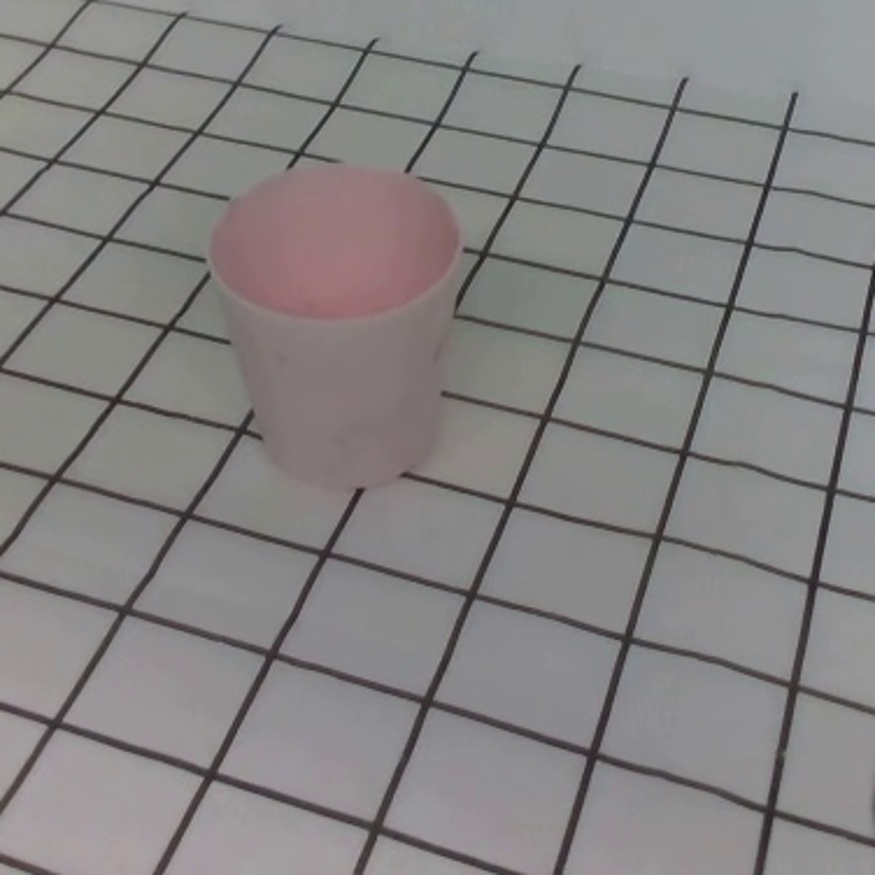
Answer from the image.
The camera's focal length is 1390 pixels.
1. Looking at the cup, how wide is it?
6.5cm
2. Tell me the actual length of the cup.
10.2cm
